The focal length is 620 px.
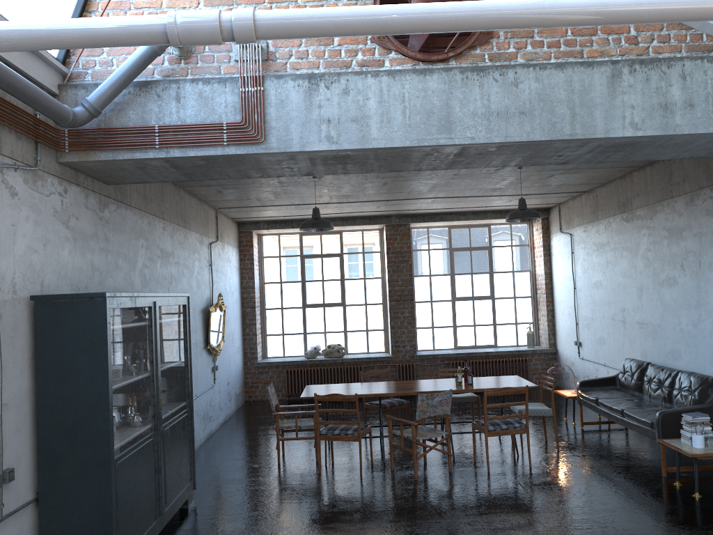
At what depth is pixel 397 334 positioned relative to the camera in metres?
13.5

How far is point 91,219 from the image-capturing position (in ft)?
19.3

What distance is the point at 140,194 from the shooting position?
7301mm

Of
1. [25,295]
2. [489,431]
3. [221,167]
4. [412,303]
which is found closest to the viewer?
[25,295]

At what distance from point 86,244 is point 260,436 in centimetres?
516

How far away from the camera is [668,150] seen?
5.87 metres

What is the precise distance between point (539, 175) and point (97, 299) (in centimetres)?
699

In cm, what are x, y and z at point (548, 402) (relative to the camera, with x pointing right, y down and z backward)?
(360, 254, -1159)

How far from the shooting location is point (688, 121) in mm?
5256

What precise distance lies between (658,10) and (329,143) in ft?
11.3

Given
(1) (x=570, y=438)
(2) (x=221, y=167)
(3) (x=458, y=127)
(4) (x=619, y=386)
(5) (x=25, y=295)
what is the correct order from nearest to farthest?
1. (5) (x=25, y=295)
2. (3) (x=458, y=127)
3. (2) (x=221, y=167)
4. (1) (x=570, y=438)
5. (4) (x=619, y=386)

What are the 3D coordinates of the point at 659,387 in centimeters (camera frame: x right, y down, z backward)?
(398, 158, -811)

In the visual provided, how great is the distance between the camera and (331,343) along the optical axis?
14.2 meters

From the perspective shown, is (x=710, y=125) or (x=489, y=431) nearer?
(x=710, y=125)

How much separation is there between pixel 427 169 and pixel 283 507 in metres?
3.81

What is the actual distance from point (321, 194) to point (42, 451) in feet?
21.3

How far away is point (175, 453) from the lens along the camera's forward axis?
6.26 meters

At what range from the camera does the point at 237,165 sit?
567 centimetres

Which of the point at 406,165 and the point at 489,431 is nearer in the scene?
the point at 406,165

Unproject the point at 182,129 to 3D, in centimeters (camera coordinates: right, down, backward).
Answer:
(-147, -116, -520)

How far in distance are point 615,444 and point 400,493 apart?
3.44 m

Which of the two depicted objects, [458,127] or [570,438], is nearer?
[458,127]

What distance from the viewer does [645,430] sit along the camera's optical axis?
7.32 m
